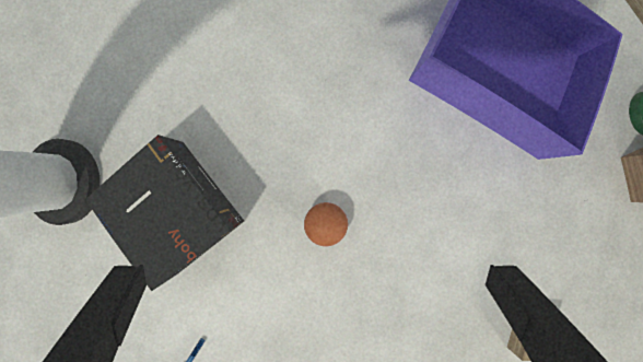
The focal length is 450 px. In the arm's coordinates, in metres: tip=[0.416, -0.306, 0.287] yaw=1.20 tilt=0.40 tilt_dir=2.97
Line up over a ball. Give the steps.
Ball: pixel (326, 224)
Where the gripper would land: (317, 206)
Offset right in the image ≈ 0.008 m
Offset up in the image ≈ -0.014 m
Image right, in the arm's axes = (cos(yaw), sin(yaw)) = (cos(1.20), sin(1.20)) = (0.362, 0.932)
Image up, in the arm's axes = (-sin(yaw), cos(yaw)) = (-0.932, 0.362)
Move = offset right × image right + offset up × image up = 0.008 × (0.362, 0.932) + (-0.014) × (-0.932, 0.362) = (0.016, 0.002) m
Goal = tip + move = (0.416, -0.306) + (0.016, 0.002) = (0.432, -0.304) m
Length of the move = √(0.016² + 0.002²) = 0.016 m
Already lined up (within 0.02 m)? 0.016 < 0.02, so yes
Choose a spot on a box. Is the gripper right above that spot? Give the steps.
Box: pixel (163, 209)
Where the gripper would land: (317, 206)
Offset right in the image ≈ -0.124 m
Offset up in the image ≈ -0.003 m
Image right, in the arm's axes = (cos(yaw), sin(yaw)) = (cos(1.20), sin(1.20)) = (0.362, 0.932)
Image up, in the arm's axes = (-sin(yaw), cos(yaw)) = (-0.932, 0.362)
Move = offset right × image right + offset up × image up = -0.124 × (0.362, 0.932) + (-0.003) × (-0.932, 0.362) = (-0.042, -0.117) m
Goal = tip + move = (0.416, -0.306) + (-0.042, -0.117) = (0.374, -0.423) m
Length of the move = √((-0.042)² + (-0.117)²) = 0.124 m
Lined up (within 0.02 m)? 0.124 ≥ 0.02, so no
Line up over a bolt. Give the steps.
Bolt: pixel (193, 355)
Where the gripper would land: (317, 206)
Offset right in the image ≈ -0.120 m
Offset up in the image ≈ -0.156 m
Image right, in the arm's axes = (cos(yaw), sin(yaw)) = (cos(1.20), sin(1.20)) = (0.362, 0.932)
Image up, in the arm's axes = (-sin(yaw), cos(yaw)) = (-0.932, 0.362)
Move = offset right × image right + offset up × image up = -0.120 × (0.362, 0.932) + (-0.156) × (-0.932, 0.362) = (0.102, -0.168) m
Goal = tip + move = (0.416, -0.306) + (0.102, -0.168) = (0.518, -0.474) m
Length of the move = √(0.102² + (-0.168)²) = 0.197 m
Already lined up (within 0.02 m)? 0.197 ≥ 0.02, so no
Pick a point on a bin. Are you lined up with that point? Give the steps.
Bin: pixel (519, 56)
Where the gripper would land: (317, 206)
Offset right in the image ≈ 0.208 m
Offset up in the image ≈ 0.152 m
Image right, in the arm's axes = (cos(yaw), sin(yaw)) = (cos(1.20), sin(1.20)) = (0.362, 0.932)
Image up, in the arm's axes = (-sin(yaw), cos(yaw)) = (-0.932, 0.362)
Move = offset right × image right + offset up × image up = 0.208 × (0.362, 0.932) + 0.152 × (-0.932, 0.362) = (-0.066, 0.249) m
Goal = tip + move = (0.416, -0.306) + (-0.066, 0.249) = (0.350, -0.057) m
Length of the move = √((-0.066)² + 0.249²) = 0.258 m
Lined up (within 0.02 m)? 0.258 ≥ 0.02, so no
